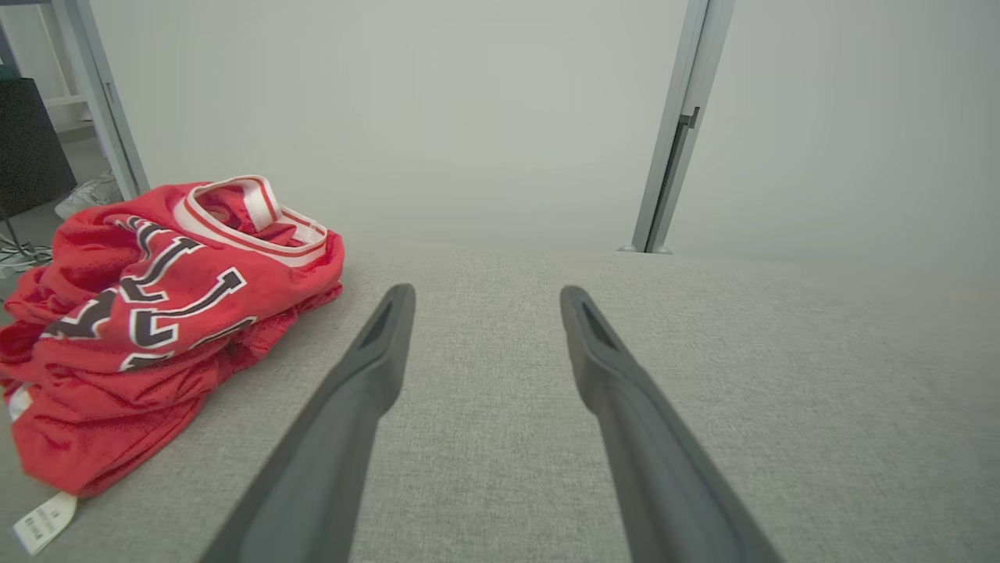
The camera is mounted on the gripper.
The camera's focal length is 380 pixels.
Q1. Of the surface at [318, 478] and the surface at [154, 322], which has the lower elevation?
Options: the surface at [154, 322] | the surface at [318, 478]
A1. the surface at [154, 322]

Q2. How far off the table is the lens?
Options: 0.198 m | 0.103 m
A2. 0.198 m

